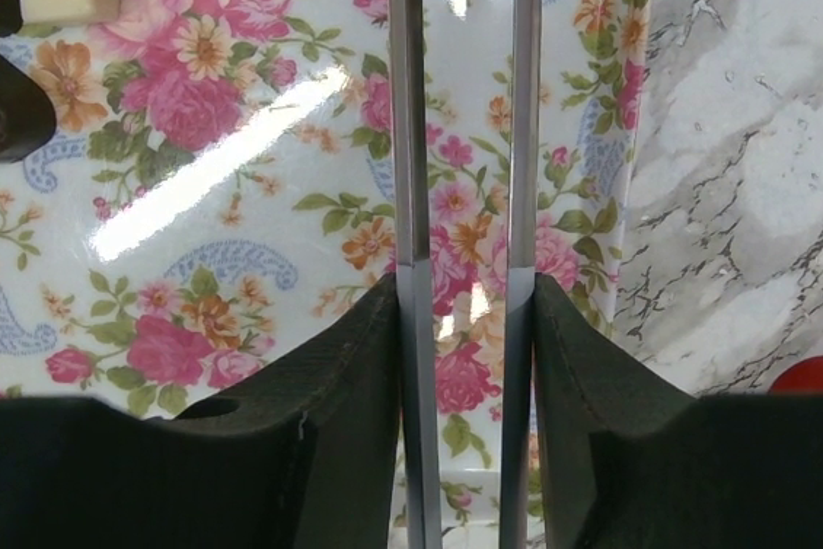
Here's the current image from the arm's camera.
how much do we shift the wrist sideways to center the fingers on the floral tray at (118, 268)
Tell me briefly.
Best guess: 11.0 cm to the left.

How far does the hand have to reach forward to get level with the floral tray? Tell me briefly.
2.9 cm along the approach axis.

